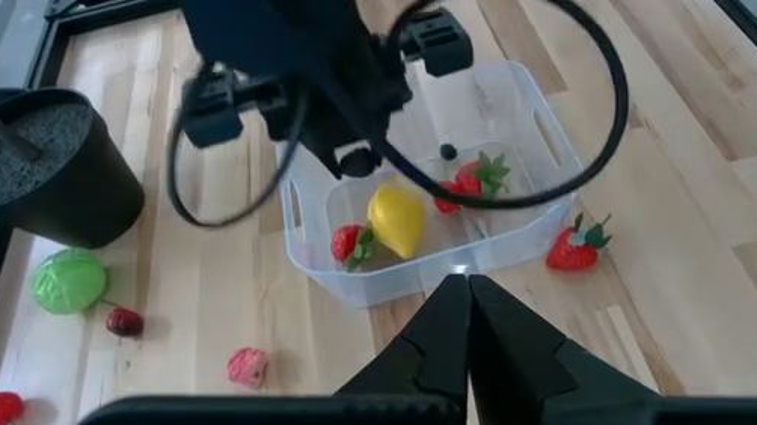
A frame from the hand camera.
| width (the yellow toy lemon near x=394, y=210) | 4.5 cm |
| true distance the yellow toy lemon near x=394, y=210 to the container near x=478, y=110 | 14.3 cm |
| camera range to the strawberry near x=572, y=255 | 34.4 cm |
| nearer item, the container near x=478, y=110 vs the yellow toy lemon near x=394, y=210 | the yellow toy lemon |
